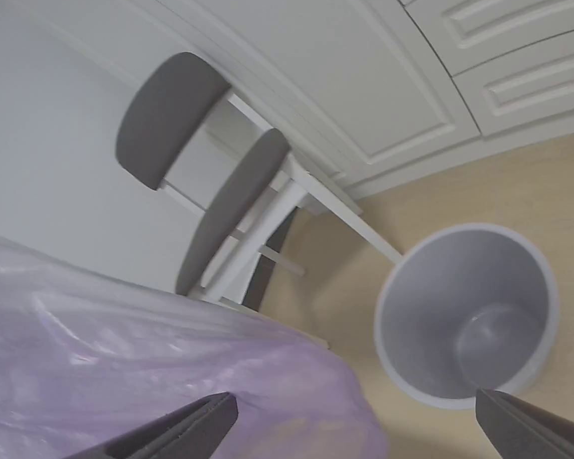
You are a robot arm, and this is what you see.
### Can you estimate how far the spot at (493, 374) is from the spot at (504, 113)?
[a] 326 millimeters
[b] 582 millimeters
[b] 582 millimeters

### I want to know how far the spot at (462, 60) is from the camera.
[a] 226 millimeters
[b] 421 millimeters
[b] 421 millimeters

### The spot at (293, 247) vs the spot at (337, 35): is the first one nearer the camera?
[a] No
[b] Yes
[a] No

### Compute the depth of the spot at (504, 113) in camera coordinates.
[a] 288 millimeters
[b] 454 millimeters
[b] 454 millimeters

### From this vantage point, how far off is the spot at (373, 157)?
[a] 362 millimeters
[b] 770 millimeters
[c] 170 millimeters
[b] 770 millimeters

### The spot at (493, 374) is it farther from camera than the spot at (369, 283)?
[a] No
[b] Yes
[a] No

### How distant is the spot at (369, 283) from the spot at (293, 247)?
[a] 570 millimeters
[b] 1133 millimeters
[a] 570 millimeters

